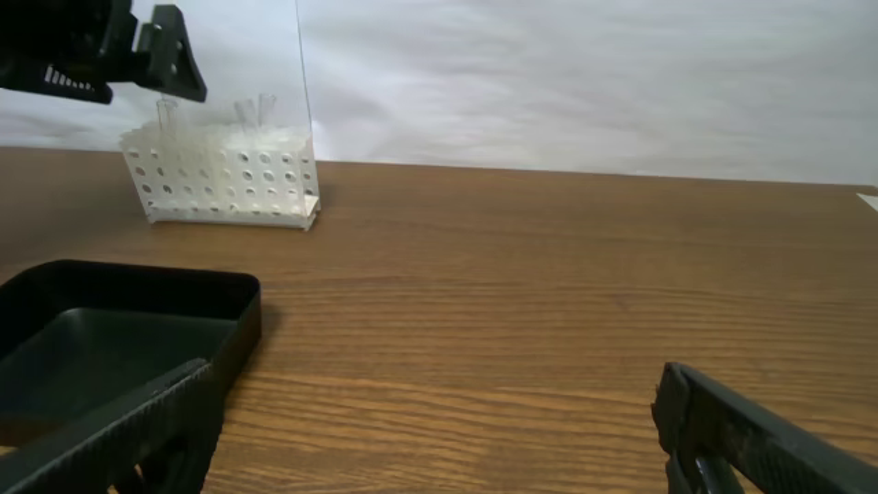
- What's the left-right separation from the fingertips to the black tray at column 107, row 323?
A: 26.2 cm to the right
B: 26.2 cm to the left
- B
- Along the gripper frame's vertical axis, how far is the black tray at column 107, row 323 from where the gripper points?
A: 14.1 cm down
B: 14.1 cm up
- A
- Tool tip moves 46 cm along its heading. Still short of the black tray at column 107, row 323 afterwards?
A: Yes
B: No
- B
